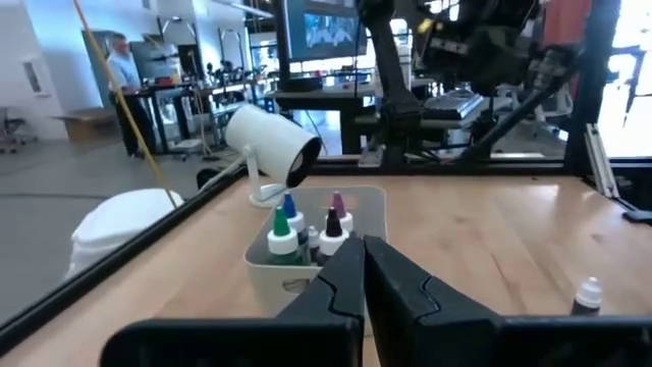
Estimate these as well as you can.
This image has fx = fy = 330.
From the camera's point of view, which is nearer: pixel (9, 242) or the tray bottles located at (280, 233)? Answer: tray bottles located at (280, 233)
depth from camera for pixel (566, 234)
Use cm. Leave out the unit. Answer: 46.8
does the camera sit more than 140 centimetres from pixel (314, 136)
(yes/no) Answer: No
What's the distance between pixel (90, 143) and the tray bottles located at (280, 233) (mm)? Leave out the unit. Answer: 6274
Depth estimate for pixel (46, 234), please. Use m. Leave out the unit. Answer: 2.516
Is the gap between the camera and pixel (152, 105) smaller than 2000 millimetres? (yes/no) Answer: No
